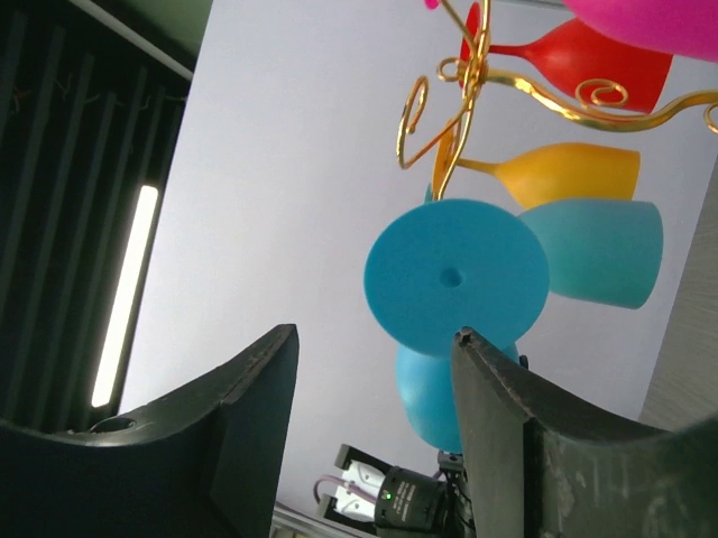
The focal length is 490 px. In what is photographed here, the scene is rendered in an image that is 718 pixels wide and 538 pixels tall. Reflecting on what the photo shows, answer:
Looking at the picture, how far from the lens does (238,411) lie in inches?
3.46

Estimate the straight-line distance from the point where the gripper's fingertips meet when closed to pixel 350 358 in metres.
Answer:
0.758

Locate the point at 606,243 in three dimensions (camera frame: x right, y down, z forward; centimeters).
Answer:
(17.1, -1.7, 32.6)

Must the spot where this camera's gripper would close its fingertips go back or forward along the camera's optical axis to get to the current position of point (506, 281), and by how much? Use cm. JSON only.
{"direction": "forward", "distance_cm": 4.0}

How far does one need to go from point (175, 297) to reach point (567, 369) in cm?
74.6

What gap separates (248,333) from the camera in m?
0.942

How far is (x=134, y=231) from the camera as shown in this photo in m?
2.407

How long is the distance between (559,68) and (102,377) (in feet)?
8.592

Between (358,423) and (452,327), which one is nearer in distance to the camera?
(452,327)

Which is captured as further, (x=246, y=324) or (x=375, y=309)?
(x=246, y=324)

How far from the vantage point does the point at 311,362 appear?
0.912 meters

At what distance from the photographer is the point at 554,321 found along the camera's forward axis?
80.6 cm

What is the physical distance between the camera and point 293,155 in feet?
3.020

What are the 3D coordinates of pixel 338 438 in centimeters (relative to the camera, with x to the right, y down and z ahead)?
(-3.7, 31.6, 89.8)

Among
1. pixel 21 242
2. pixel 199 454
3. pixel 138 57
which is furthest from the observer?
pixel 138 57

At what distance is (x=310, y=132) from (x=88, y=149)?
5.185 feet

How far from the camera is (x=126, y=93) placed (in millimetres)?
2154

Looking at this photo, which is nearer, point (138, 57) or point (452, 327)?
point (452, 327)

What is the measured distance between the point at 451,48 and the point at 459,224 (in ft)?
2.496

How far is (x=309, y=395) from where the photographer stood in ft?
2.994

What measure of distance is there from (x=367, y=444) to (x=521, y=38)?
2.517 ft

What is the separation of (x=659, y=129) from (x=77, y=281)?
2264 millimetres

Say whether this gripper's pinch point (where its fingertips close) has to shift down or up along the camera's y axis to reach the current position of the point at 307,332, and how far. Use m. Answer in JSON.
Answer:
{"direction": "down", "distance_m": 0.099}

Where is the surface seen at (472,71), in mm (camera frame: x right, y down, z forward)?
(80, -138, 335)

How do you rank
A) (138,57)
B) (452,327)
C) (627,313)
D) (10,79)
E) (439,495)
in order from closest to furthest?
(452,327) < (439,495) < (627,313) < (10,79) < (138,57)

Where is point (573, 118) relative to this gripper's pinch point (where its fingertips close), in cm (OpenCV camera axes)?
(13.9, -12.0, 16.7)

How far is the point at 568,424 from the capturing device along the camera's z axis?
0.070 m
